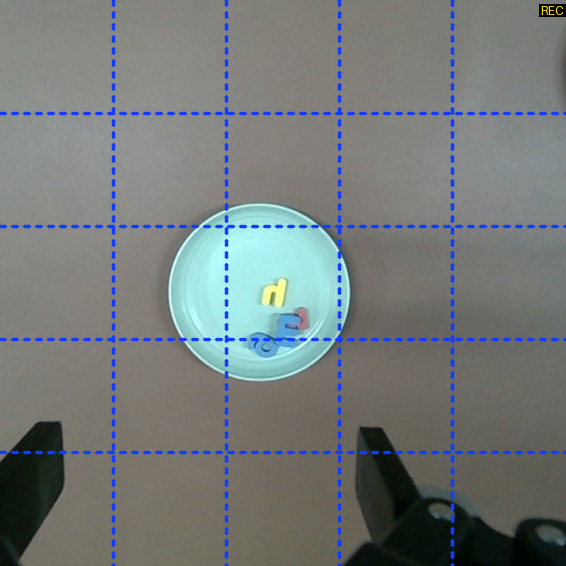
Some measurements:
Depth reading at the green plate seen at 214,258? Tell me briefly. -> Maybe 56.9 cm.
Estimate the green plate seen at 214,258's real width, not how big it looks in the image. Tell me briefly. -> About 20.0 cm across.
